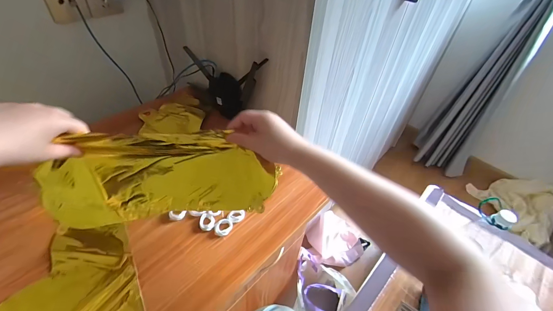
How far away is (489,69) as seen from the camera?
1196mm

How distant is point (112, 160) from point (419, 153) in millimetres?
1614

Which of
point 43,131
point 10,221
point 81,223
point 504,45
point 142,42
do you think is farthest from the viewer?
point 504,45

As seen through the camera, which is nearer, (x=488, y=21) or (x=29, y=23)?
(x=29, y=23)

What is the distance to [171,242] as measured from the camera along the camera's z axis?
465mm

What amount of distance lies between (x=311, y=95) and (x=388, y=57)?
380 millimetres

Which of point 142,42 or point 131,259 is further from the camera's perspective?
point 142,42

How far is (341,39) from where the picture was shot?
53.3 centimetres

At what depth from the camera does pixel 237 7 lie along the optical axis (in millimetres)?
532

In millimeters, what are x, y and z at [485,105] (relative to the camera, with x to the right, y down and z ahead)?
(1013, -245, 1275)

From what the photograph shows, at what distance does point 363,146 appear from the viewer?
3.722 ft

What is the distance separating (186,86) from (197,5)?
25.7cm

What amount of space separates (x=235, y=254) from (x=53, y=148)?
0.30 metres

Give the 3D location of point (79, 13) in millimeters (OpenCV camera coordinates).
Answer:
(-501, -360, 669)

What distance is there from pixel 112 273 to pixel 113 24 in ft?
2.23

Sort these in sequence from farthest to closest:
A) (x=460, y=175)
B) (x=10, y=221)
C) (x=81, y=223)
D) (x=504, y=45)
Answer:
(x=460, y=175)
(x=504, y=45)
(x=10, y=221)
(x=81, y=223)

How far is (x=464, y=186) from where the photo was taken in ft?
5.14

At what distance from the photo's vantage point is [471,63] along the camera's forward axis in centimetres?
125.7

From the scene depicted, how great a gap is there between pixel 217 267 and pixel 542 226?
1.52 m

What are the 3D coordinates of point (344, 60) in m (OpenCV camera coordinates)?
(0.152, -0.214, 0.591)

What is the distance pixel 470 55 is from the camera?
4.122ft

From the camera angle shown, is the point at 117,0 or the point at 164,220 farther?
the point at 117,0

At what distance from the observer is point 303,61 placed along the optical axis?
18.97 inches
